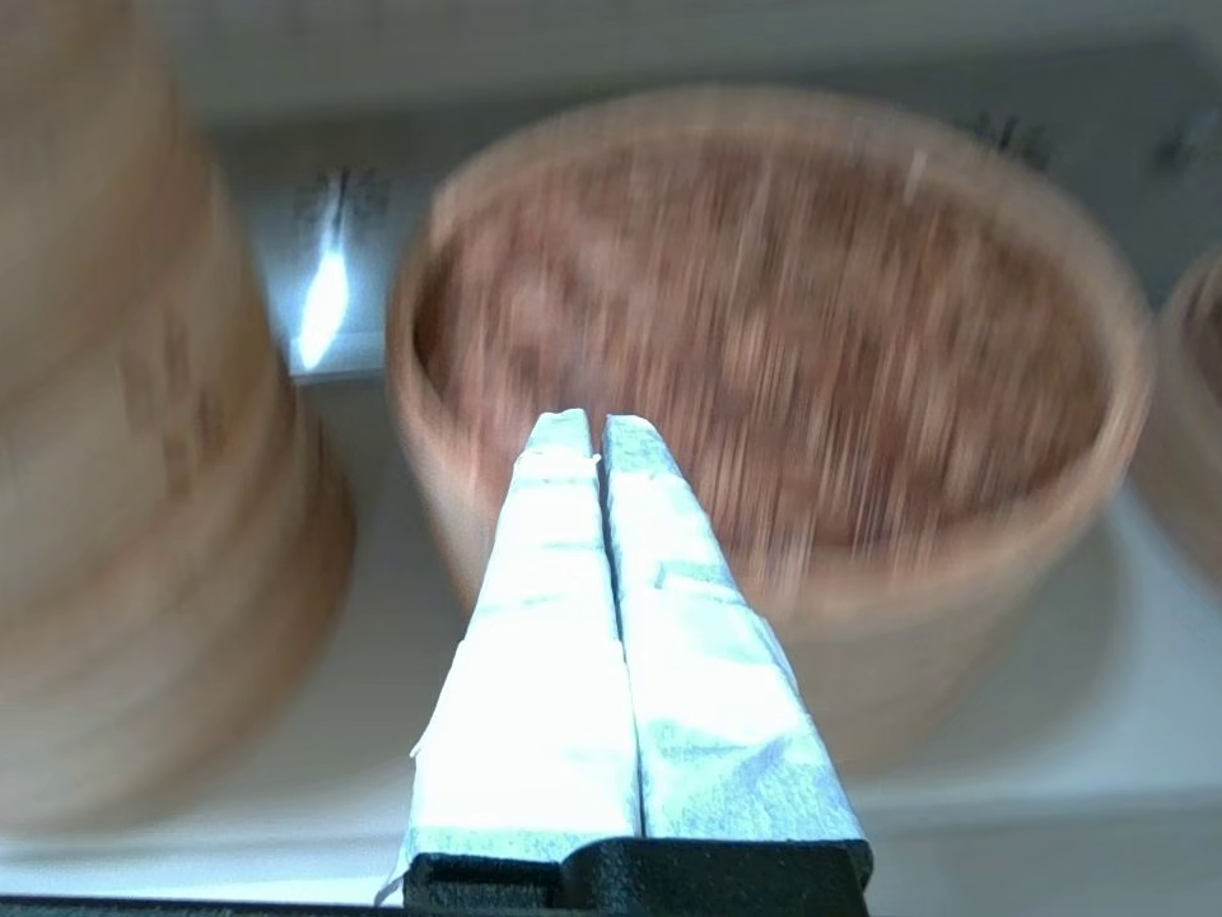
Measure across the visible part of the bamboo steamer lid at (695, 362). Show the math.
True size: about 25.7 cm
Edges: (416, 243), (1084, 528)
Size in pixels = sqrt((1084 - 416)^2 + (528 - 243)^2) = 726 px
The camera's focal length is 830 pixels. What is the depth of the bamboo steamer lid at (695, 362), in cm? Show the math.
Depth = focal length * true size / size in pixels = 830 * 25.7 / 726 = 29.4 cm
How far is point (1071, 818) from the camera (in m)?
0.353
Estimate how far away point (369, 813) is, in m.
0.372
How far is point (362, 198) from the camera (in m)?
0.659
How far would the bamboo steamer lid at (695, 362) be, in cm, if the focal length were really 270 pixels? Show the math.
Depth = focal length * true size / size in pixels = 270 * 25.7 / 726 = 9.6 cm
